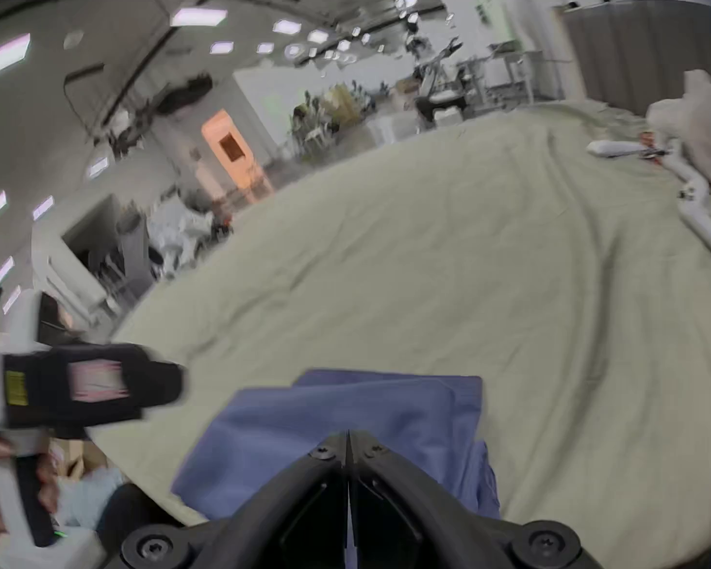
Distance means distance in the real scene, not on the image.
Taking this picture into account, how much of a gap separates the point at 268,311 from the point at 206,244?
764mm

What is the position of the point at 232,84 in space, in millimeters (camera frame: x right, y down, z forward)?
(-2924, -4962, 5214)

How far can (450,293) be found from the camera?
0.881 feet

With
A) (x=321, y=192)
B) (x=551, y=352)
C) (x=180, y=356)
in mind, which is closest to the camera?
(x=551, y=352)

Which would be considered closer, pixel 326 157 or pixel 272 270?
pixel 272 270

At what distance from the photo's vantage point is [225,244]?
2.867 ft

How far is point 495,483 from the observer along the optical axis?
0.125 m

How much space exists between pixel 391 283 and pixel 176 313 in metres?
0.589

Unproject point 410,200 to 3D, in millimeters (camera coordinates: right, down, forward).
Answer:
(97, -151, 475)

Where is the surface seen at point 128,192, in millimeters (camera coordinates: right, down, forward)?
(-5444, -2385, 4993)

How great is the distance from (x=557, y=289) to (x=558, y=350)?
68 mm

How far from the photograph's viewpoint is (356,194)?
624mm

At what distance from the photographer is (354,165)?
891 millimetres

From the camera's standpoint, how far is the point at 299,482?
63 mm

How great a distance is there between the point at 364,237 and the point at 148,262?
1.585 metres

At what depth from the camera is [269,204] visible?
1030 mm

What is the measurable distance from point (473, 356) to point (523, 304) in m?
0.070

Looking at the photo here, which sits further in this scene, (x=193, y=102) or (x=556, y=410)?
(x=193, y=102)

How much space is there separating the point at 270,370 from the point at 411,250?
230mm

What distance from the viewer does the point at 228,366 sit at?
337 mm

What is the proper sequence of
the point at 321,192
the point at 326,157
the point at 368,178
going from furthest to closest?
1. the point at 326,157
2. the point at 321,192
3. the point at 368,178

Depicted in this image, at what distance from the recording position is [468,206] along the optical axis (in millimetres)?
381

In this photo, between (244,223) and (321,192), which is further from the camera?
(244,223)
